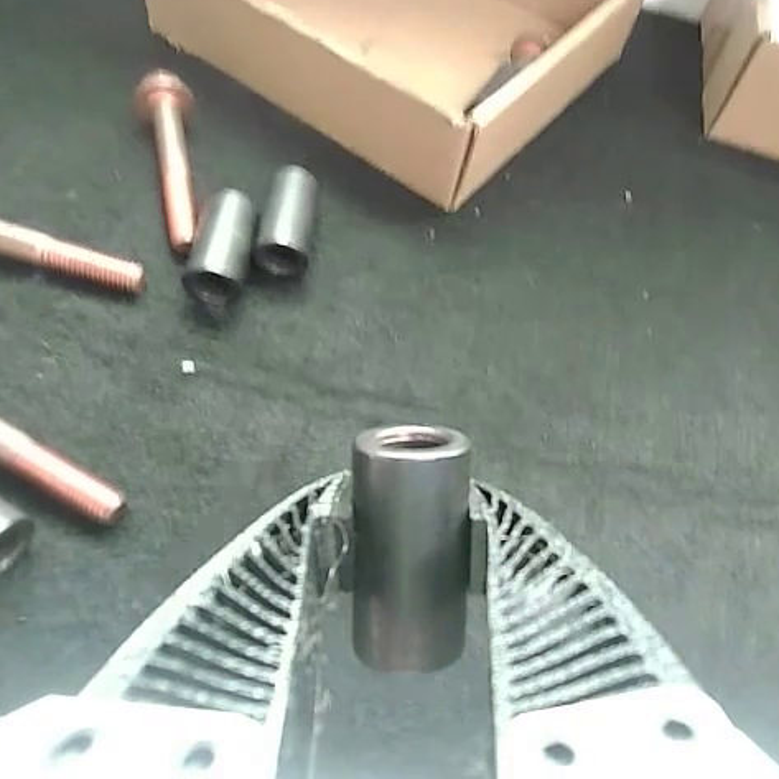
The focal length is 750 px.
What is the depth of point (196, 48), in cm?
29.5
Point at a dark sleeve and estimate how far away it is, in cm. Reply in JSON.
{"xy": [410, 564], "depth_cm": 11.8}
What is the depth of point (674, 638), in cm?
20.7
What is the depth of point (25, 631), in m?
0.18
